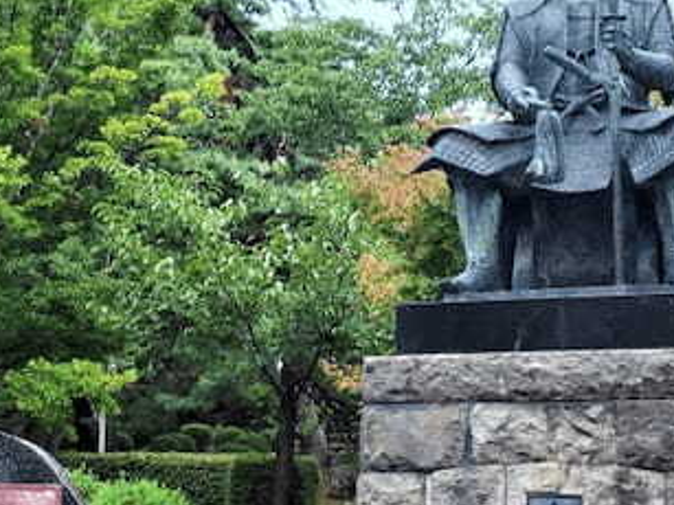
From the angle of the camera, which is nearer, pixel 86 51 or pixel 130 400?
pixel 86 51

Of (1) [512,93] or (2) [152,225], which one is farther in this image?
(2) [152,225]

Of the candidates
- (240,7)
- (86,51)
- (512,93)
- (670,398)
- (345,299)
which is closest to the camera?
(670,398)

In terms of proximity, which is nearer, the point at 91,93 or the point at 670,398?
the point at 670,398

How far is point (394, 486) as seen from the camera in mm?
4303

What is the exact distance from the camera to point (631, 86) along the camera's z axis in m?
4.99

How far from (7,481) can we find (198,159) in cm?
827

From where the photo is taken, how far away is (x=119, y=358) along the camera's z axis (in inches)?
432

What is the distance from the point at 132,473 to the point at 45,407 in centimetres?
346

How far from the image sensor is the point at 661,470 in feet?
13.3

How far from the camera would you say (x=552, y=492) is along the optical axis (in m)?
4.11

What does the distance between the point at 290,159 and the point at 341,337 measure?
694 cm

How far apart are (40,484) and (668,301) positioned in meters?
2.81

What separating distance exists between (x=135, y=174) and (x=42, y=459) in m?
4.90

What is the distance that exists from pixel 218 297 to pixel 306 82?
6793mm

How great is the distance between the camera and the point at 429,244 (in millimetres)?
8701

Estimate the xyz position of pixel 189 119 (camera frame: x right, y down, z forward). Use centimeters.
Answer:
(-146, -131, 1116)

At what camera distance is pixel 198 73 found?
13966 mm

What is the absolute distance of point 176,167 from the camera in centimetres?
1268

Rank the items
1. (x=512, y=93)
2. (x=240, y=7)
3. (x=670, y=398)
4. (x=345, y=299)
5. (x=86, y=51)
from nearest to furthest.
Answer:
(x=670, y=398), (x=512, y=93), (x=345, y=299), (x=86, y=51), (x=240, y=7)

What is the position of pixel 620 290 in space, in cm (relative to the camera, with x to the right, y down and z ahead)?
(112, 15, 447)

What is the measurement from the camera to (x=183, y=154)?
12.0 m

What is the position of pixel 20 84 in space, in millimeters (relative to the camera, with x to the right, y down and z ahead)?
(-2906, -1540, 10297)
